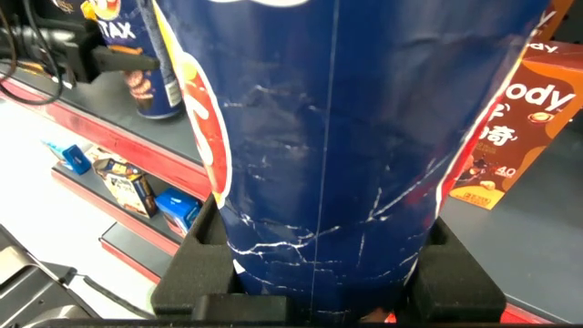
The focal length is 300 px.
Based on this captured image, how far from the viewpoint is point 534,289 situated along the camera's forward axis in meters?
0.272

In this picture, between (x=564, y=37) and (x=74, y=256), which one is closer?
(x=564, y=37)

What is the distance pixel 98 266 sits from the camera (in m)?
1.415

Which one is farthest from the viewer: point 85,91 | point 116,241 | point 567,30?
point 116,241

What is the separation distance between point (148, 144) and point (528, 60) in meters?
0.419

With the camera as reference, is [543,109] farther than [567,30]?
No

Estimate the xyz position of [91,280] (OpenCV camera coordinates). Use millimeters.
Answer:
(-931, 531, 1377)

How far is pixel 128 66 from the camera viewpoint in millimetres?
360

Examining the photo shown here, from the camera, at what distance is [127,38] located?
339mm

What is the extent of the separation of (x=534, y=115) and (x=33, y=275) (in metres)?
0.582

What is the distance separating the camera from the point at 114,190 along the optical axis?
78.1 cm

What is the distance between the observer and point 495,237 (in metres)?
0.307

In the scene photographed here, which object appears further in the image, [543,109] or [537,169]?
[537,169]

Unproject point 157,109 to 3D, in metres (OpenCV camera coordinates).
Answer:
(-0.185, -0.077, 0.408)

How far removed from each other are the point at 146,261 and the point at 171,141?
1123mm

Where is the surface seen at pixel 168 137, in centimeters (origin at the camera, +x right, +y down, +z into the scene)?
(-17.3, -4.0, 41.9)

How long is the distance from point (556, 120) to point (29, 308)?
1.927 ft

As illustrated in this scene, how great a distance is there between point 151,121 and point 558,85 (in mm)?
461

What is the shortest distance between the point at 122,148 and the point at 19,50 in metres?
0.165

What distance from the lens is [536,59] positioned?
0.680ft

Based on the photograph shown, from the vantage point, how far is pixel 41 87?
527mm

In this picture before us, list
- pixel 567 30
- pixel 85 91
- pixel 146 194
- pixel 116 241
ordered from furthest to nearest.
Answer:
1. pixel 116 241
2. pixel 146 194
3. pixel 85 91
4. pixel 567 30

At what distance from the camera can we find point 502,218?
1.058 feet
